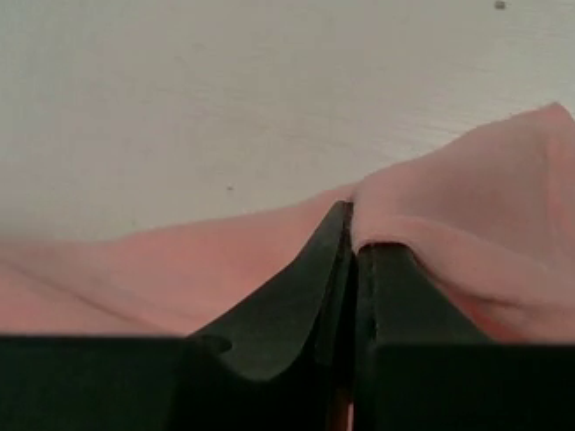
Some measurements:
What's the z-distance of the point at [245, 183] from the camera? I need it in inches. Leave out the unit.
16.1
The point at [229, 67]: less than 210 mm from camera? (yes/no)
no
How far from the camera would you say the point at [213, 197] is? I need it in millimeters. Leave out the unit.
418
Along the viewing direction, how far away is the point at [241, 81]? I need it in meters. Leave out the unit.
0.426
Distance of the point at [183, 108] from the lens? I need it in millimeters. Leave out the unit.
444
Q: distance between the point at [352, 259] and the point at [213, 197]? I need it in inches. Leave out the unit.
12.2
